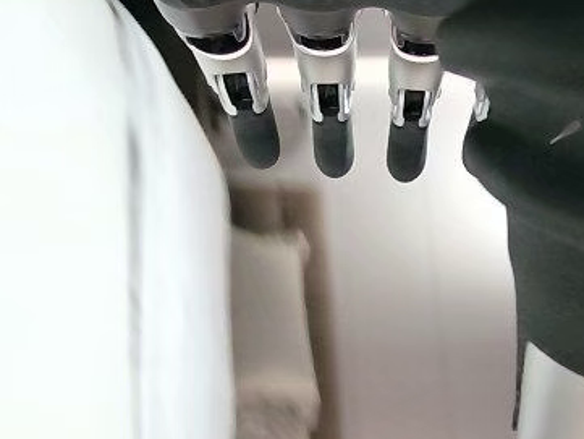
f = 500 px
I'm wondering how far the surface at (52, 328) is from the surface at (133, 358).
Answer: The vector from the surface at (133, 358) to the surface at (52, 328) has a length of 24.7 centimetres.
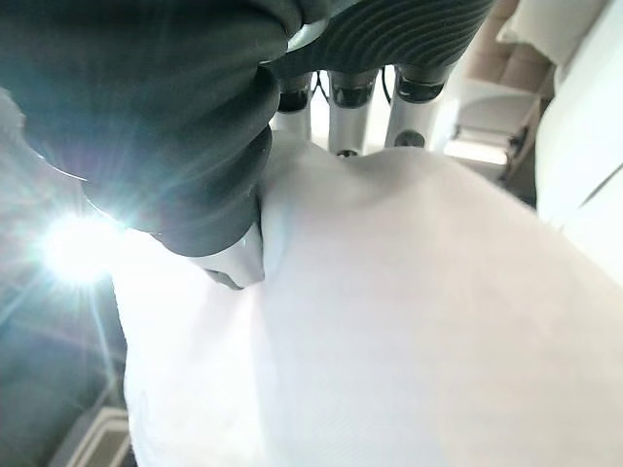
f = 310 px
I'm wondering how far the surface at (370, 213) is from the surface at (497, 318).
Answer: The vector from the surface at (497, 318) to the surface at (370, 213) has a length of 3.6 centimetres.
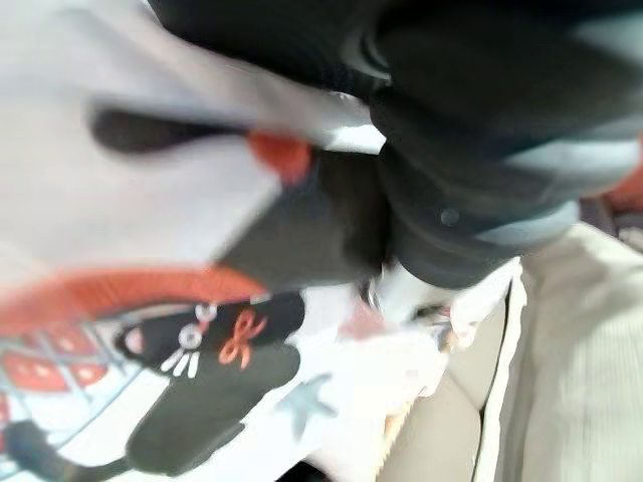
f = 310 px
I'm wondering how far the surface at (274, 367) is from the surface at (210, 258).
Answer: The vector from the surface at (210, 258) to the surface at (274, 367) has a length of 4.2 centimetres.
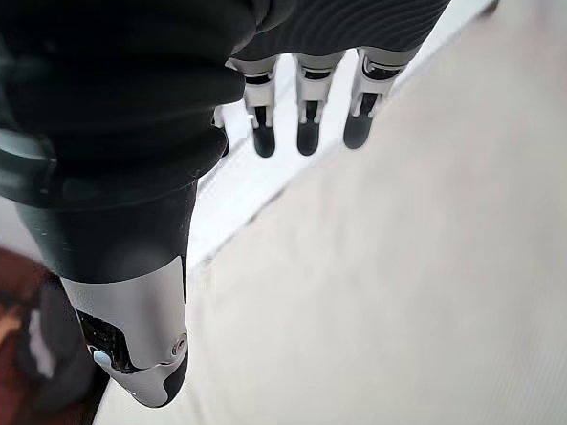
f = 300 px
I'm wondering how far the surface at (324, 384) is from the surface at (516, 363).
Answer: The vector from the surface at (516, 363) to the surface at (324, 384) has a length of 16.0 centimetres.
